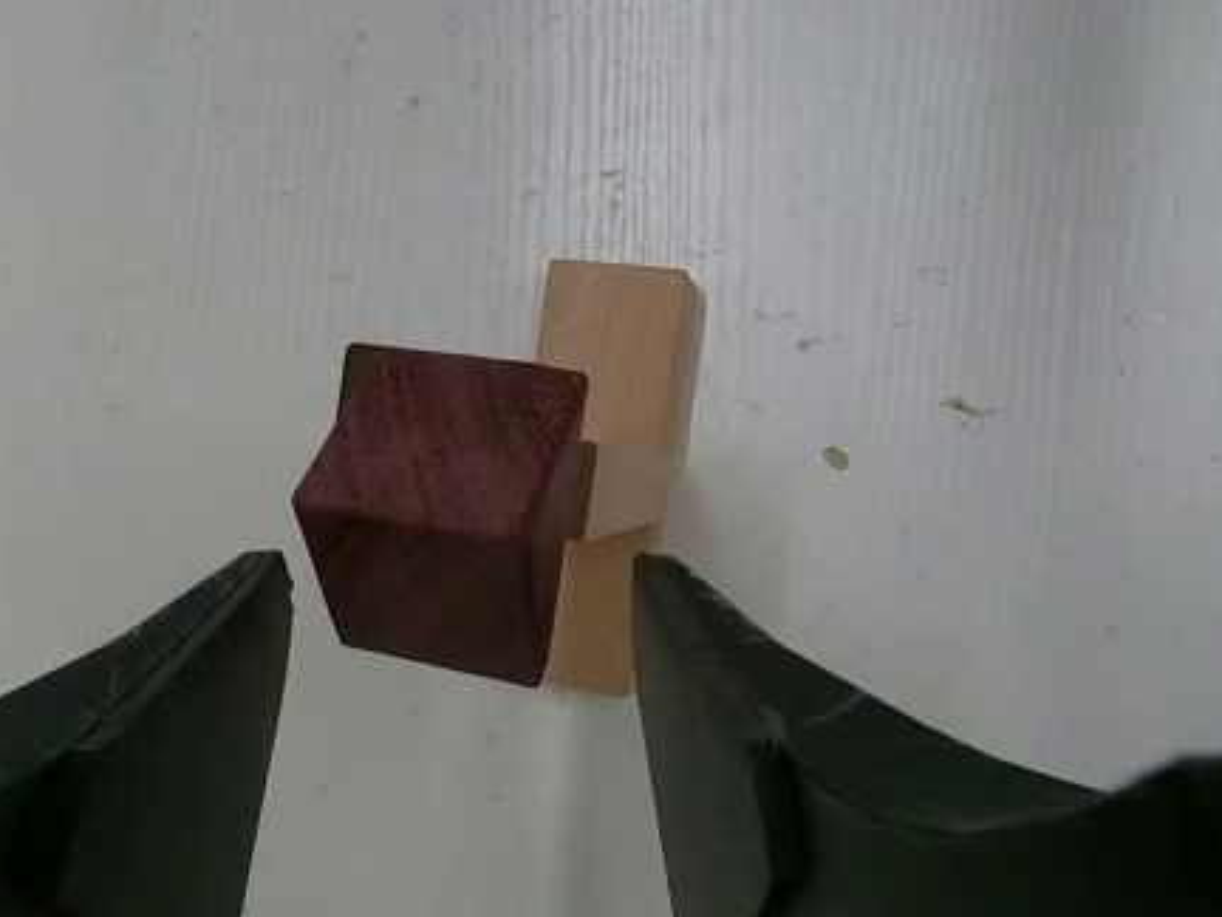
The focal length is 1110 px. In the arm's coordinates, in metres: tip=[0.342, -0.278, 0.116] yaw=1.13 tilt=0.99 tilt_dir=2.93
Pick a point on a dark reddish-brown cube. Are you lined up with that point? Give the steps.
Dark reddish-brown cube: pixel (434, 502)
Spot straight below the gripper: (451, 580)
Error right in the image: about 0.006 m
Error up in the image: about 0.011 m
Image right, in the arm's axes = (cos(yaw), sin(yaw)) = (cos(1.13), sin(1.13)) = (0.427, 0.904)
Image up, in the arm's axes = (-sin(yaw), cos(yaw)) = (-0.904, 0.427)
Move = error right * image right + error up * image up = 0.006 * (0.427, 0.904) + 0.011 * (-0.904, 0.427) = (-0.007, 0.010) m
New position = tip + move = (0.342, -0.278) + (-0.007, 0.010) = (0.335, -0.268) m
Distance to move = sqrt((-0.007)^2 + 0.010^2) = 0.012 m
Lined up (within 0.02 m)? 0.012 < 0.02, so yes
